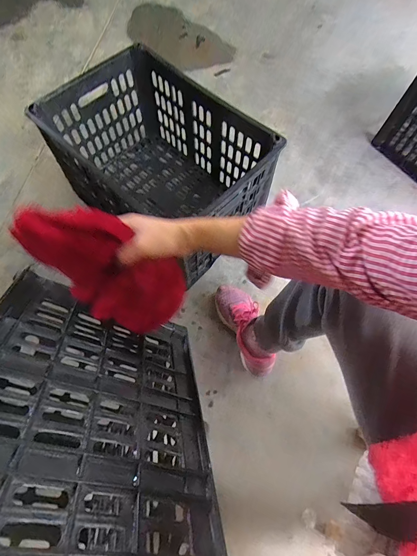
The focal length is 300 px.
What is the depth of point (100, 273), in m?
0.375
